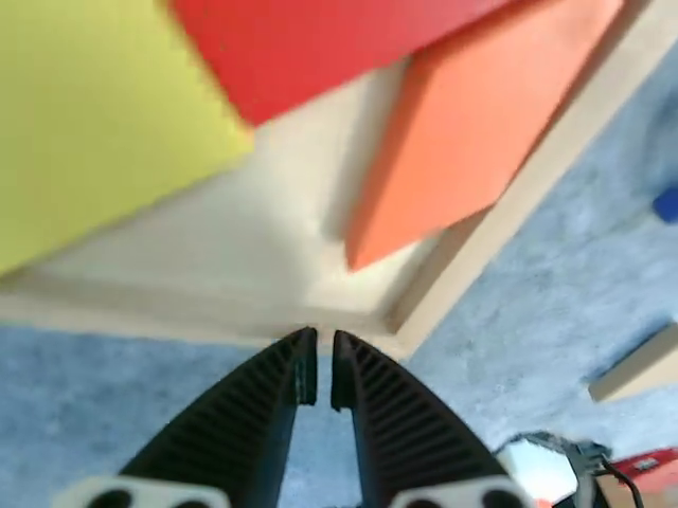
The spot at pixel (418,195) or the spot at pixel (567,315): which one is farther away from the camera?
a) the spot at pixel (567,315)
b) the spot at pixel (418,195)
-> a
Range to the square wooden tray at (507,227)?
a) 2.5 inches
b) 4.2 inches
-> b
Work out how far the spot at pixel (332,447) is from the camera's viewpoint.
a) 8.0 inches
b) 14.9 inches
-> a
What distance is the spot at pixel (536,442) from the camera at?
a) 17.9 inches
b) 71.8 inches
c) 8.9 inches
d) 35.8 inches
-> c
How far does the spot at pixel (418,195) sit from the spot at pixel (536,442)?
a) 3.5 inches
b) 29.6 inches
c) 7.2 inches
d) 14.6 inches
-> c
